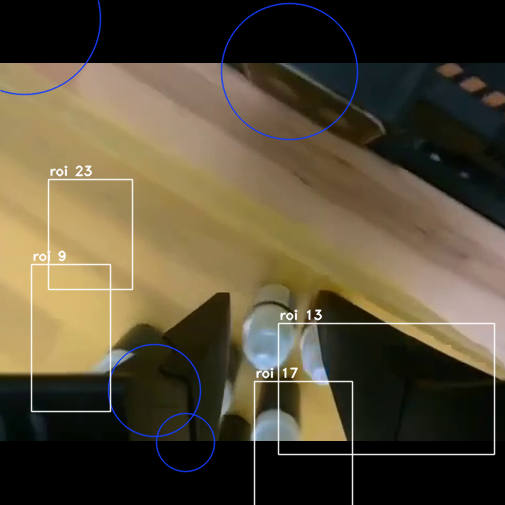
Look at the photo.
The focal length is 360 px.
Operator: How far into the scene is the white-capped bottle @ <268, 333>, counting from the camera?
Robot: approximately 115 mm
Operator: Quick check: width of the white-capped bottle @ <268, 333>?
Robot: approximately 18 mm
